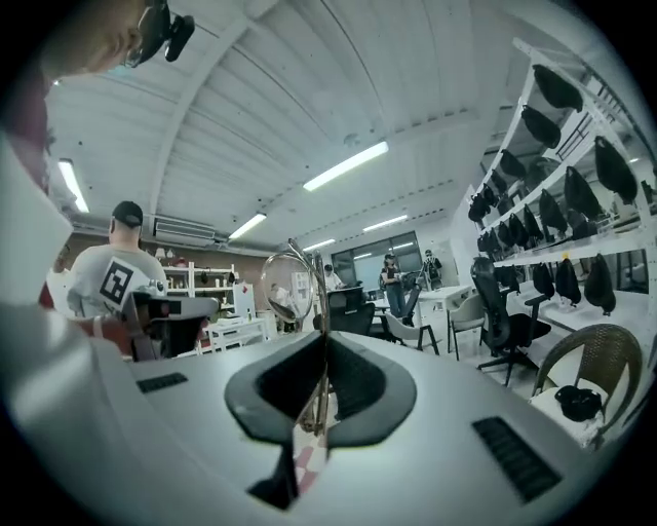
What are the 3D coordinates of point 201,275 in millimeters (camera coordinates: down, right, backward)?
(417, -2695, -2756)

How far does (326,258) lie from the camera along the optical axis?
17.055 ft

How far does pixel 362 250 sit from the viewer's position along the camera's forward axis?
4.993 meters

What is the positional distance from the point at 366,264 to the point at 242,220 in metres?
3.770

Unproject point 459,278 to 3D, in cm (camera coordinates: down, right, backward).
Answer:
(62.4, 364.0, -348.9)

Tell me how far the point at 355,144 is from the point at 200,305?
1792 millimetres

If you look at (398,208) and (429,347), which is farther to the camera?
(398,208)

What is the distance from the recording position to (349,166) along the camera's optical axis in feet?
5.731

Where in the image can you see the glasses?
[290, 289]

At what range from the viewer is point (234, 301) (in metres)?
3.271

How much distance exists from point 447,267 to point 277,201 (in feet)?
15.124

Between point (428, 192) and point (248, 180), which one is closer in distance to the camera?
point (248, 180)

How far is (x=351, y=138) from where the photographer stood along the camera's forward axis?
4.296 ft

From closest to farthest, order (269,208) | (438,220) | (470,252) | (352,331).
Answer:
(352,331) → (269,208) → (470,252) → (438,220)

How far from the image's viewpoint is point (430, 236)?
3984mm

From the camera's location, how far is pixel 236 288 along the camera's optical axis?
3.421 m

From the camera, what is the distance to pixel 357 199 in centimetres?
323.0

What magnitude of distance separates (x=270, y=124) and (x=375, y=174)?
1.844 m
